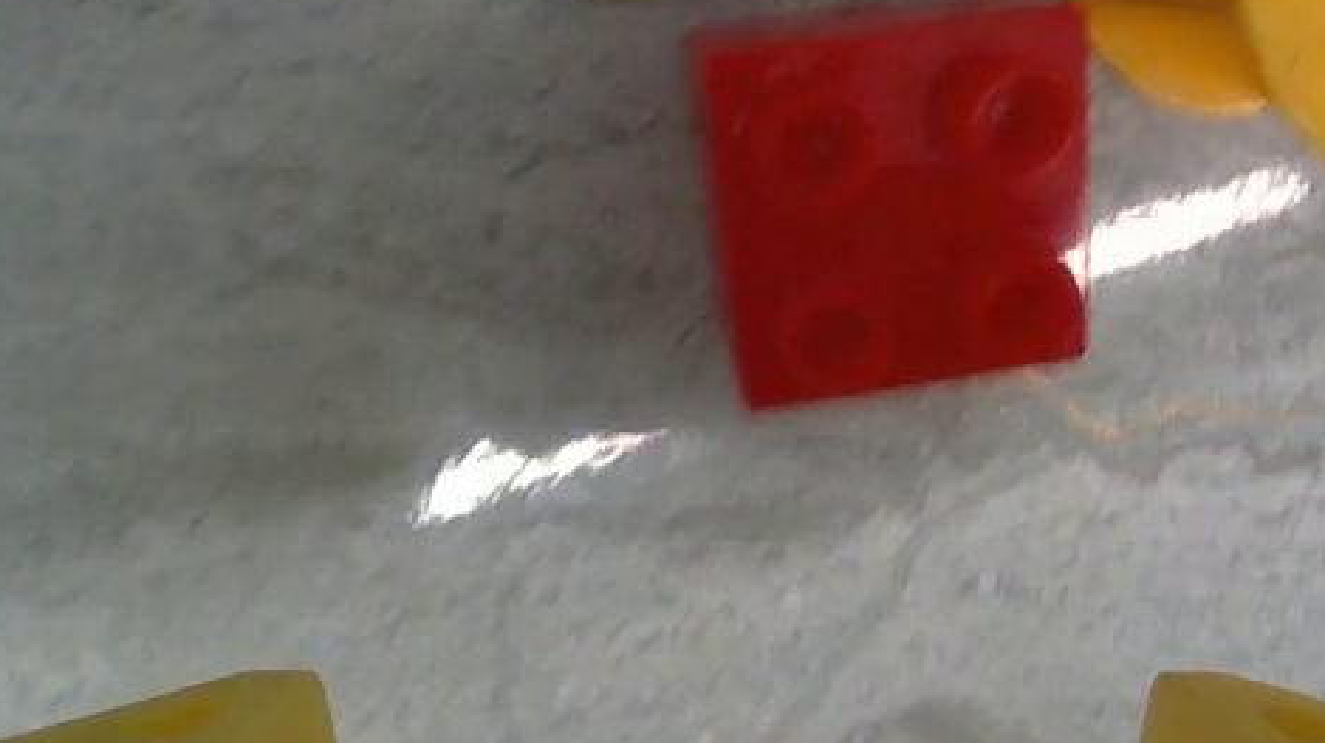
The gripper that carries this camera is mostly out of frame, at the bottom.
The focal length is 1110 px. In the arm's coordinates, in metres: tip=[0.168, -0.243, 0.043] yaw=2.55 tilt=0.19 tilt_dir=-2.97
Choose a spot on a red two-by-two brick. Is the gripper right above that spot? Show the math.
Red two-by-two brick: at (891, 199)
Spot straight below the gripper: (696, 546)
Offset right in the image ≈ 0.015 m
Offset up in the image ≈ 0.042 m
Image right, in the arm's axes = (cos(yaw), sin(yaw)) = (cos(2.55), sin(2.55)) = (-0.830, 0.558)
Image up, in the arm's axes = (-sin(yaw), cos(yaw)) = (-0.558, -0.830)
Move = offset right × image right + offset up × image up = 0.015 × (-0.830, 0.558) + 0.042 × (-0.558, -0.830) = (-0.036, -0.026) m
Goal = tip + move = (0.168, -0.243) + (-0.036, -0.026) = (0.132, -0.269) m
Length of the move = √((-0.036)² + (-0.026)²) = 0.044 m
Lined up (within 0.02 m)? 0.044 ≥ 0.02, so no
